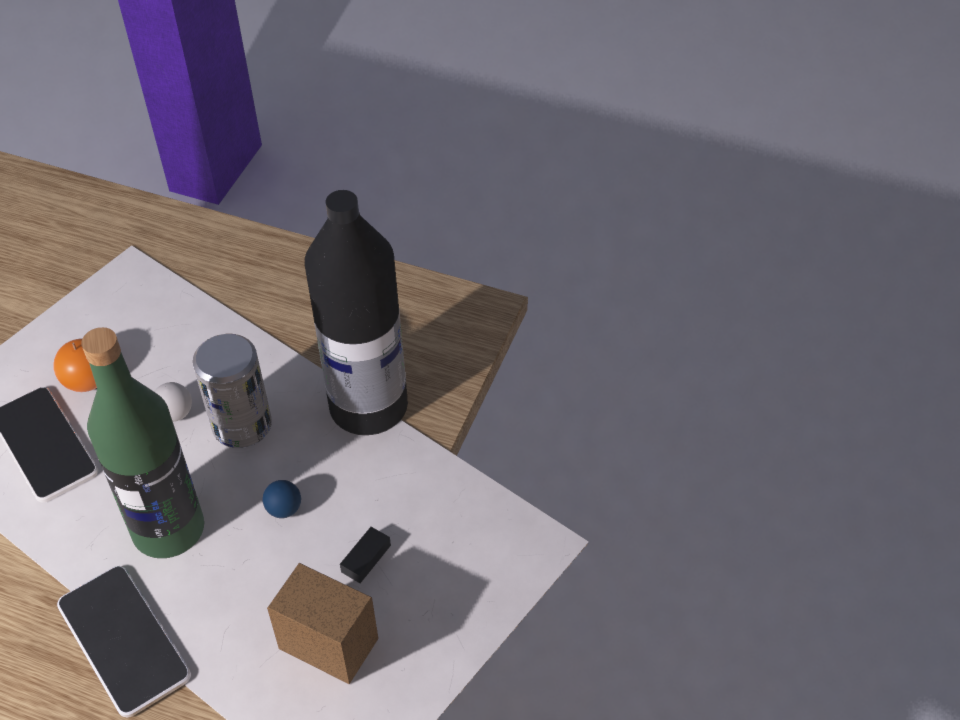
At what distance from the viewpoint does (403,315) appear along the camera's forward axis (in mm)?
1565

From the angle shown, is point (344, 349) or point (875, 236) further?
point (875, 236)

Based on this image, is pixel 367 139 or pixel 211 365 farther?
pixel 367 139

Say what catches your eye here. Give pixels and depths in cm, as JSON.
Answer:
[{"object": "block", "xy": [365, 554], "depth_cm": 133.8}, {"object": "box", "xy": [323, 622], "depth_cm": 121.6}]

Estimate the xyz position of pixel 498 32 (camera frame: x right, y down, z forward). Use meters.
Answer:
(0.043, -0.769, 3.121)

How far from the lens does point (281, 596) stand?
1.234m

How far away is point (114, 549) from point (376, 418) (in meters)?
0.302

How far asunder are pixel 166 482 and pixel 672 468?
124.0cm

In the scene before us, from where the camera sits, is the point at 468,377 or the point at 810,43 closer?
the point at 468,377

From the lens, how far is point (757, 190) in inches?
109.09

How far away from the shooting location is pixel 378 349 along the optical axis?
1.349 m

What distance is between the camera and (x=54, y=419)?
1.462m

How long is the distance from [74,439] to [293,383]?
0.244 m

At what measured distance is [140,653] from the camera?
4.205 feet

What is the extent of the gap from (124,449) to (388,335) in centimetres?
28.8

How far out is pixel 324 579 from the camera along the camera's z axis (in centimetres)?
124.5

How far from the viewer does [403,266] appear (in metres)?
1.615

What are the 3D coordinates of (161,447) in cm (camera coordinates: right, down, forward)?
(-29.6, 8.1, 123.5)
